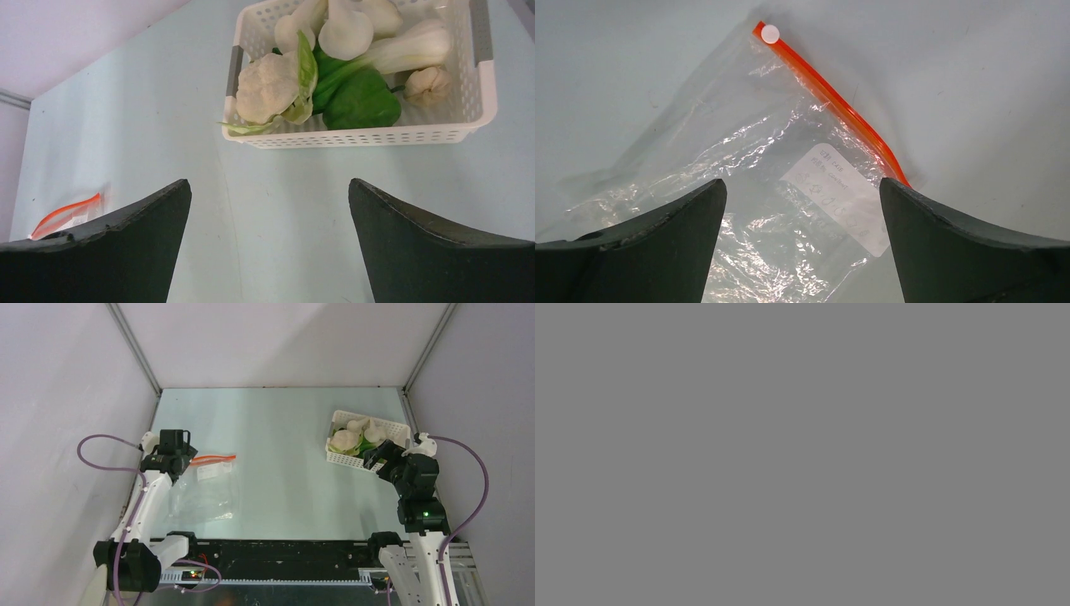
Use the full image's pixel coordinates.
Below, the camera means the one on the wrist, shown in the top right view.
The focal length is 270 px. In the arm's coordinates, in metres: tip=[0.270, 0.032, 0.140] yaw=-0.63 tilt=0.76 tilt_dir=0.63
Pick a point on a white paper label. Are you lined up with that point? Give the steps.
White paper label: at (838, 195)
Where the gripper would land if it went straight down: (766, 151)
Offset right in the picture ≈ 0.079 m
Offset up in the picture ≈ -0.055 m
Picture right, in the arm's axes = (cos(yaw), sin(yaw)) = (cos(-0.63), sin(-0.63)) = (0.808, -0.589)
Picture up, in the arm's axes = (-sin(yaw), cos(yaw)) = (0.589, 0.808)
Move = offset right × picture right + offset up × picture up = 0.079 × (0.808, -0.589) + (-0.055) × (0.589, 0.808) = (0.031, -0.091) m
Goal = tip + move = (0.270, 0.032) + (0.031, -0.091) = (0.301, -0.059) m
Distance to move = √(0.031² + (-0.091)²) = 0.096 m
Lined up (within 0.02 m)? 0.096 ≥ 0.02, so no
